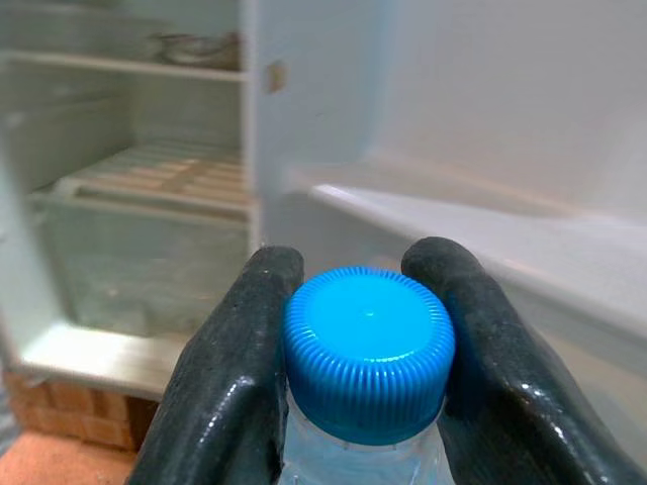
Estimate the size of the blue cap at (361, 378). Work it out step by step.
True size: about 3.1 cm
Opposite edges: (351, 442), (381, 269)
Size in pixels = sqrt((381 - 351)^2 + (442 - 269)^2) = 176 px
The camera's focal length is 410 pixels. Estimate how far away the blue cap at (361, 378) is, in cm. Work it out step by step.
Depth = focal length * true size / size in pixels = 410 * 3.1 / 176 = 7.2 cm
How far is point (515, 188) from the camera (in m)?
0.219
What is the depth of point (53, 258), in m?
0.582
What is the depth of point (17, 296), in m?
0.550
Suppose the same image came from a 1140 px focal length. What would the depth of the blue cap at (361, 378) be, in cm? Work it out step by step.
Depth = focal length * true size / size in pixels = 1140 * 3.1 / 176 = 20.1 cm
